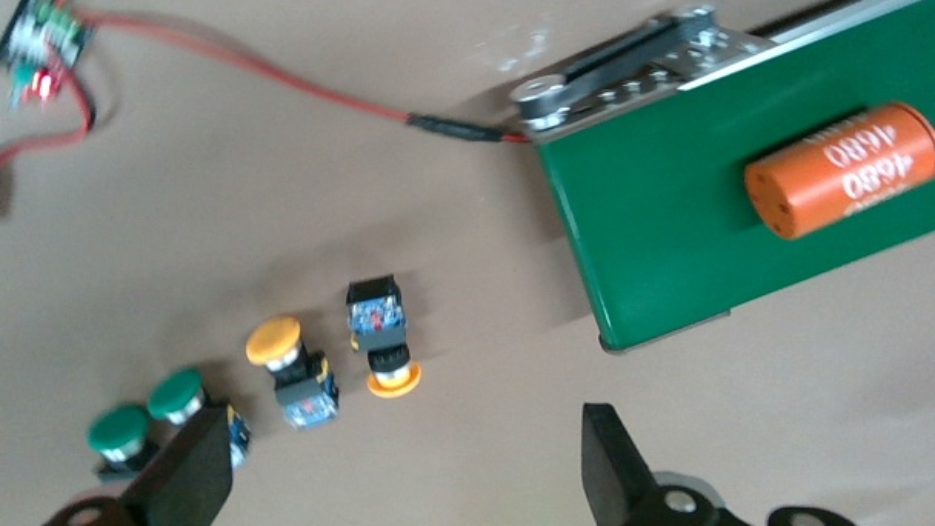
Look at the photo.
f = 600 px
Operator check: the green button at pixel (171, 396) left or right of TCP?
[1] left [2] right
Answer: 1
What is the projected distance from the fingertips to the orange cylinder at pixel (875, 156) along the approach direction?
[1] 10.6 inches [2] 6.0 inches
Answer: 2
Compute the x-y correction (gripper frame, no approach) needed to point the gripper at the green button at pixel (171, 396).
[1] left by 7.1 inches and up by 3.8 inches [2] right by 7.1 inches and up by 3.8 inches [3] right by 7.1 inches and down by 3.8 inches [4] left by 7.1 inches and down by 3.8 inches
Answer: 4
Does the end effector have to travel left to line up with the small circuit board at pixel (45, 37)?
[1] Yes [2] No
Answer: 1
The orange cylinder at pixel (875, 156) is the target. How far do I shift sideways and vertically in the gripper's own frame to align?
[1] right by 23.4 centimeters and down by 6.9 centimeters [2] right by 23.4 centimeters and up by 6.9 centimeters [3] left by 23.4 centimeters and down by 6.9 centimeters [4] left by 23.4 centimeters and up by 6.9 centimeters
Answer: 2
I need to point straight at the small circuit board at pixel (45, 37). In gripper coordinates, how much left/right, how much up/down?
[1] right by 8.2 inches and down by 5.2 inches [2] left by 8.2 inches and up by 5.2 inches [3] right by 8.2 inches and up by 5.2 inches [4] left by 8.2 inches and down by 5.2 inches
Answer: 2
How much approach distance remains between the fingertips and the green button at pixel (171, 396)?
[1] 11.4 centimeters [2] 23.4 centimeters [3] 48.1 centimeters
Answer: 2
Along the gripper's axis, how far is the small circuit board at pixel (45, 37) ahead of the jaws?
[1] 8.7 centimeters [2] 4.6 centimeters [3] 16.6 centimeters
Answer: 3
